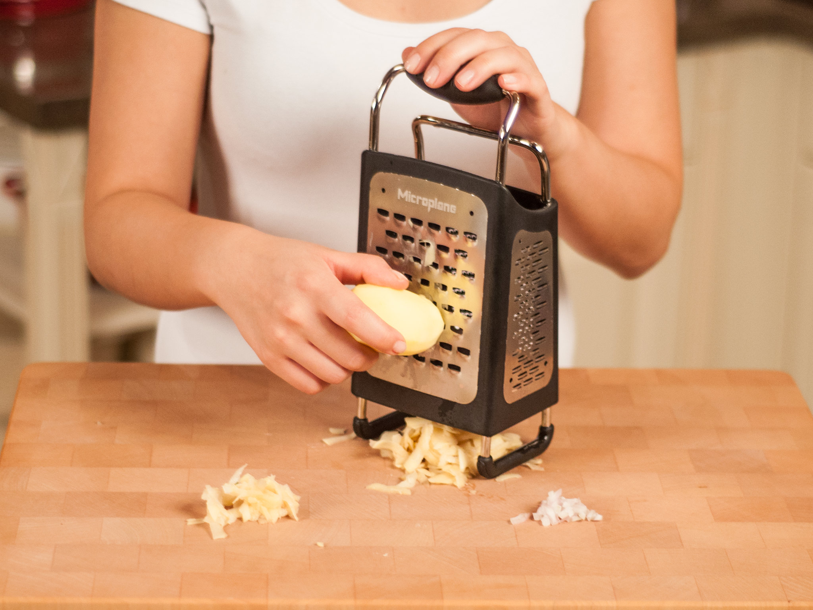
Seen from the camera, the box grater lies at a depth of 1.069 m.
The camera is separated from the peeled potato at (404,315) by 1.047 m.
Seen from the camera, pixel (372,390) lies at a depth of 1.142 m.
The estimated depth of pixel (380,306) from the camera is 1.048 m.
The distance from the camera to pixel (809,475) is 1.138 m.
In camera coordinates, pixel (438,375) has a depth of 1.100 m.
